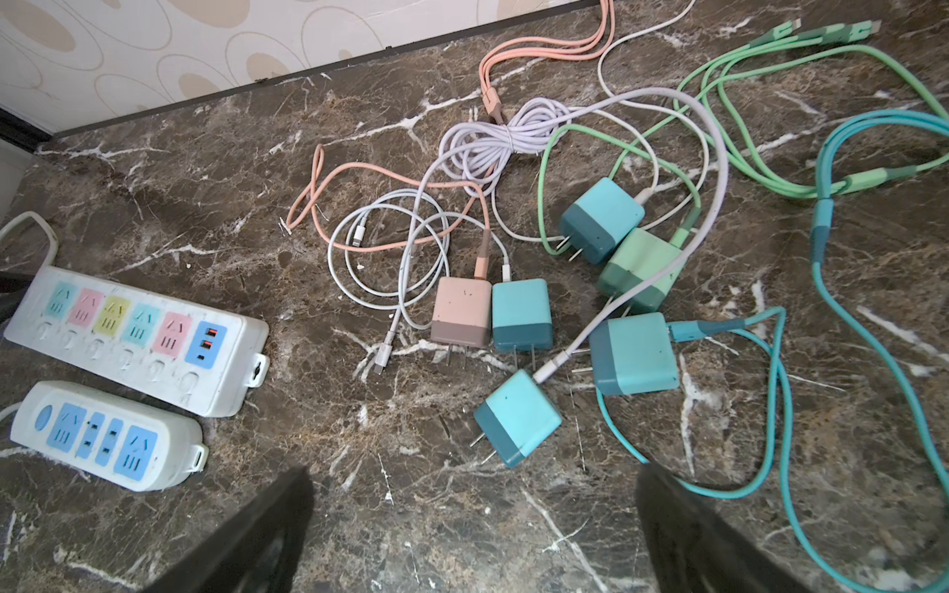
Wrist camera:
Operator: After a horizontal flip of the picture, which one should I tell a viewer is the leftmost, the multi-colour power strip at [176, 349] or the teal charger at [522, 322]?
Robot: the teal charger
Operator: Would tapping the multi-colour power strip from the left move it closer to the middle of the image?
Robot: yes
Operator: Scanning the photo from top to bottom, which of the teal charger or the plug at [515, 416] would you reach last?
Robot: the plug
